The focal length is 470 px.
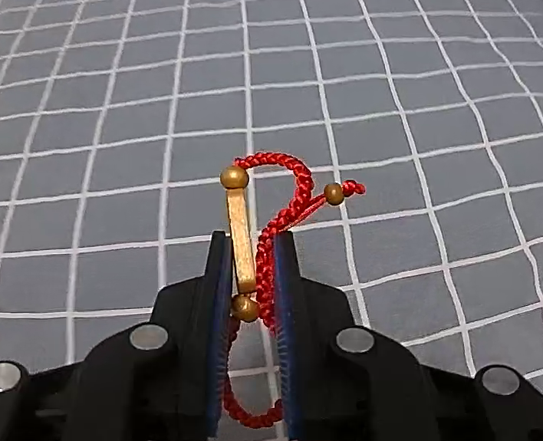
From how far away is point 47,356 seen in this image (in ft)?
0.72

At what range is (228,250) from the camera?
4.62 inches

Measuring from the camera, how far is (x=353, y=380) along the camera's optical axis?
0.242 feet

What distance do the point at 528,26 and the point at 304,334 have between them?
39.0 centimetres

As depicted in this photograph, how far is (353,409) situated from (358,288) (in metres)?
0.17

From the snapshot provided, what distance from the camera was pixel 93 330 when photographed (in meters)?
0.23

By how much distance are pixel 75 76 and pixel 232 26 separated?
12.9 centimetres

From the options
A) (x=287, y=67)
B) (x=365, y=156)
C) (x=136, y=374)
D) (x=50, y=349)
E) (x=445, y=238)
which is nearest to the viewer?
(x=136, y=374)

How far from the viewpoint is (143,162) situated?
0.28 metres

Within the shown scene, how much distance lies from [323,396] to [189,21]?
0.35 meters

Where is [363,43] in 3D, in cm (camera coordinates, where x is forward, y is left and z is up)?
(33.1, -7.0, 13.0)

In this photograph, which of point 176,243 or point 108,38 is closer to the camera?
point 176,243

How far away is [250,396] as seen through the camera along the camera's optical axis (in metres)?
0.21

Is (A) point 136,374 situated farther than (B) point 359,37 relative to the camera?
No

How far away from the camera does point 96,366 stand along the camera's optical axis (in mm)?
68

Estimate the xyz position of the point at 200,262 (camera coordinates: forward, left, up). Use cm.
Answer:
(24.6, 3.7, -2.3)

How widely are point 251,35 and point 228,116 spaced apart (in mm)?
86

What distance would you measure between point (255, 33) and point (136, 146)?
13.3cm

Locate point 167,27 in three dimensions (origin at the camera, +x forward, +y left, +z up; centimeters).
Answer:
(34.7, 8.3, 15.2)

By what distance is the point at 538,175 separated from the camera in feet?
0.85

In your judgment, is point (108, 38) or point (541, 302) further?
point (108, 38)

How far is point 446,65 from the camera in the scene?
12.41 inches

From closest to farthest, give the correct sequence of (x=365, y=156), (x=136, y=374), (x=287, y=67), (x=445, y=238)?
(x=136, y=374) < (x=445, y=238) < (x=365, y=156) < (x=287, y=67)
